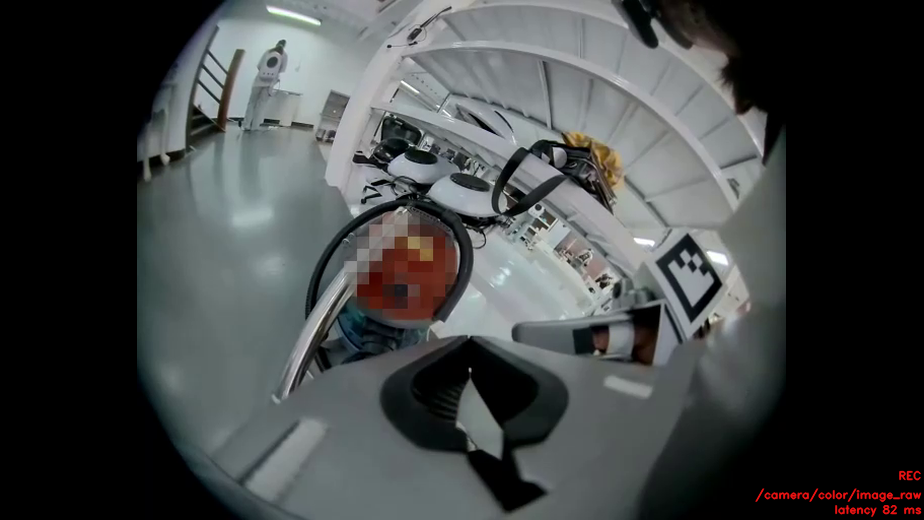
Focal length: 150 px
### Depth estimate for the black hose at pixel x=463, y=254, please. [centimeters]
36.4 cm

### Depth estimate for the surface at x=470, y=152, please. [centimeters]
96.5 cm

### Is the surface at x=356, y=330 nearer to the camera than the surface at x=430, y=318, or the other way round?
The surface at x=430, y=318

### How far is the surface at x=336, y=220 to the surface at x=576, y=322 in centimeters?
113.5 cm

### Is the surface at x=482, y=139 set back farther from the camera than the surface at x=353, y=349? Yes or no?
Yes

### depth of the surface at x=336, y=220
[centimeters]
76.1 cm

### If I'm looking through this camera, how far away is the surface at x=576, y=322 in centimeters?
9.9 cm

